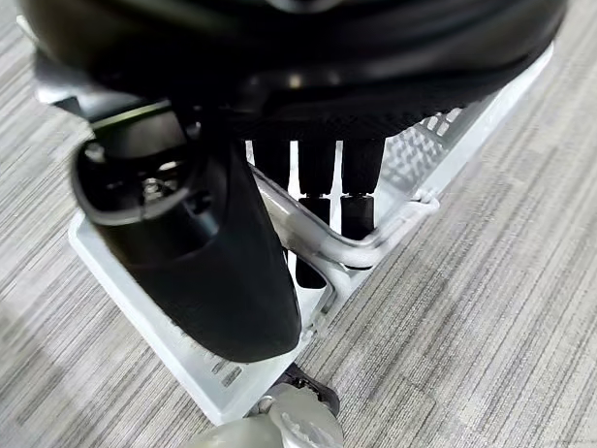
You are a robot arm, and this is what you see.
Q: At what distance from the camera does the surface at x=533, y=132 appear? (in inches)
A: around 27.3 in
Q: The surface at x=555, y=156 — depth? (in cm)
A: around 66.4 cm
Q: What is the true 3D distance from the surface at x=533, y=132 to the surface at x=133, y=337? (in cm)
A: around 101.3 cm
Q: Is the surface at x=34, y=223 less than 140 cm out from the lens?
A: yes
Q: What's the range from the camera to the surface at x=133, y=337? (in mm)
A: around 620 mm
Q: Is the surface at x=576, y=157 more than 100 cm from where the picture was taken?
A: no
